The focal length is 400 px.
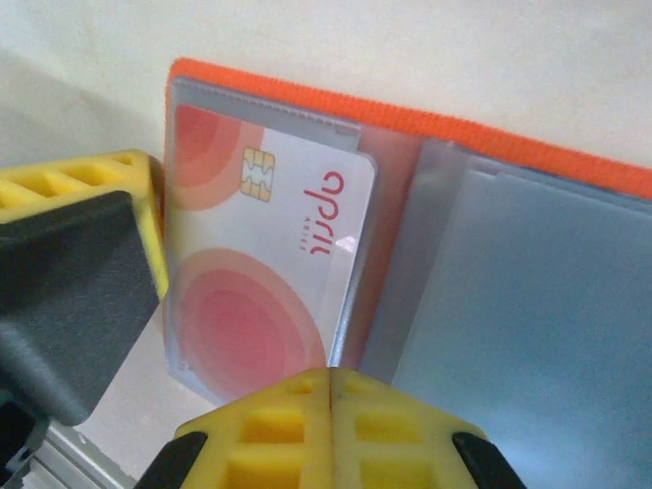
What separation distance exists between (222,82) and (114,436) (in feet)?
0.57

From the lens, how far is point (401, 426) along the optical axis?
7.2 centimetres

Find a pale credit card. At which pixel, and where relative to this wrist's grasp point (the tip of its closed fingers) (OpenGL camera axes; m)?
(270, 255), offset (-0.015, 0.031, -0.011)

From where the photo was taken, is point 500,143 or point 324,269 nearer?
point 500,143

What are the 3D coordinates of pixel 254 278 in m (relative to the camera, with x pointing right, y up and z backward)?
(-0.019, -0.009, -0.110)

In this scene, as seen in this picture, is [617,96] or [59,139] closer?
[617,96]

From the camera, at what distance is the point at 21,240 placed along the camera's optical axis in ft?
0.21

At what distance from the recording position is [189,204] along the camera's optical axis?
0.11 m

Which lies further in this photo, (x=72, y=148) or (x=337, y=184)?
(x=72, y=148)

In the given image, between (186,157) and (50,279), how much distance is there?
1.88 inches

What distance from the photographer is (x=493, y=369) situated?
0.294 ft

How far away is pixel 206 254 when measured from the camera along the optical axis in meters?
0.12

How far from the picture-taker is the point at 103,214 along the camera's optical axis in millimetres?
79

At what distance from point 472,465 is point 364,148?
2.40 inches

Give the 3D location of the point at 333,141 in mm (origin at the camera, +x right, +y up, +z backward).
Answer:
(2, 23, -88)

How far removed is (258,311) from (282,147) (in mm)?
47

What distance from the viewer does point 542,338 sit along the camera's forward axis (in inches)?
3.26

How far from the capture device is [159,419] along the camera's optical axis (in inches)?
6.48
